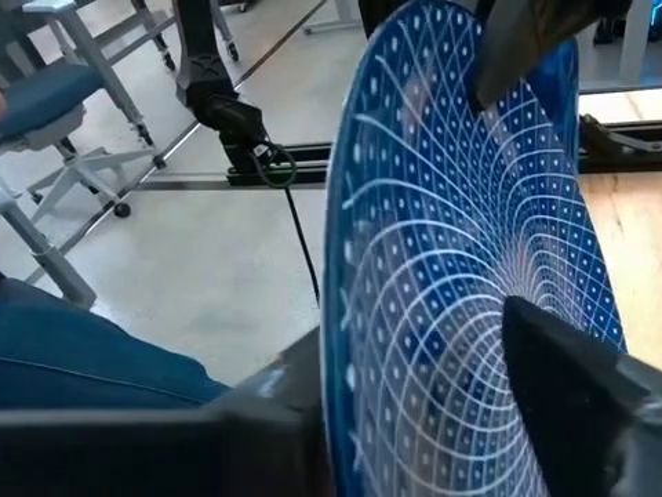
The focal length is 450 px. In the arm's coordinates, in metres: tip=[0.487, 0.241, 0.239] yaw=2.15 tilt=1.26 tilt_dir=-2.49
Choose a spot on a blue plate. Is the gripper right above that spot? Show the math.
Blue plate: pixel (459, 229)
Spot straight below the gripper: (439, 322)
Offset right in the picture ≈ 0.009 m
Offset up in the picture ≈ 0.031 m
Picture right, in the arm's axes = (cos(yaw), sin(yaw)) = (cos(2.15), sin(2.15)) = (-0.547, 0.837)
Picture up, in the arm's axes = (-sin(yaw), cos(yaw)) = (-0.837, -0.547)
Move = offset right × picture right + offset up × picture up = 0.009 × (-0.547, 0.837) + 0.031 × (-0.837, -0.547) = (-0.031, -0.009) m
Goal = tip + move = (0.487, 0.241) + (-0.031, -0.009) = (0.456, 0.232) m
Distance to move = √((-0.031)² + (-0.009)²) = 0.032 m
Lined up (within 0.02 m)? 0.032 ≥ 0.02, so no
